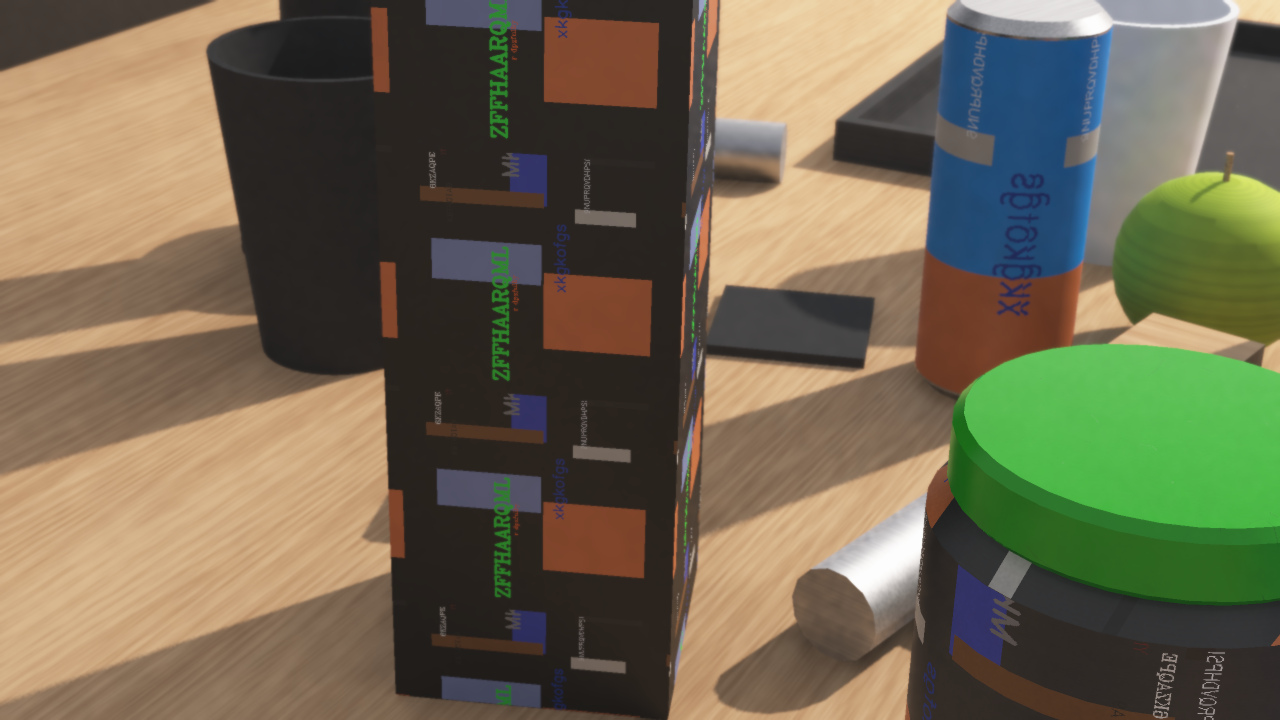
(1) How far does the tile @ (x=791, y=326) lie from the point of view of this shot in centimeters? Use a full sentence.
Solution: The camera sees the tile @ (x=791, y=326) at a depth of 70.8 cm.
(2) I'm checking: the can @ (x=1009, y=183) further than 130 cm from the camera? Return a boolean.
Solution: false
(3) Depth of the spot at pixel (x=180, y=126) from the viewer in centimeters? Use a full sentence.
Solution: By my estimate, the spot at pixel (x=180, y=126) is 91.7 cm from the camera.
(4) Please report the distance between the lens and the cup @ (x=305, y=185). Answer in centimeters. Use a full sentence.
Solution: From where the picture was taken, the cup @ (x=305, y=185) is about 63.4 cm away.
